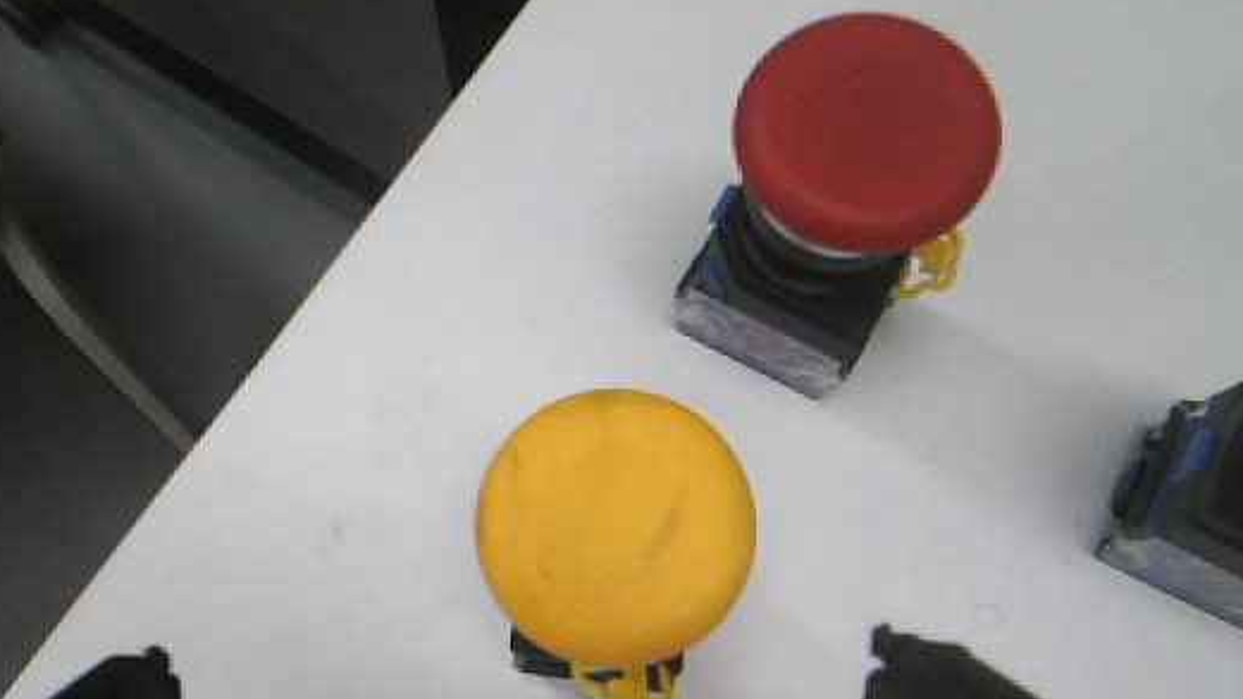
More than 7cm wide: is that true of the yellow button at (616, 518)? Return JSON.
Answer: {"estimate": false}
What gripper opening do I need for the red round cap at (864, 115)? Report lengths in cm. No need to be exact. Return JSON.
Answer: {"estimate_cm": 4}
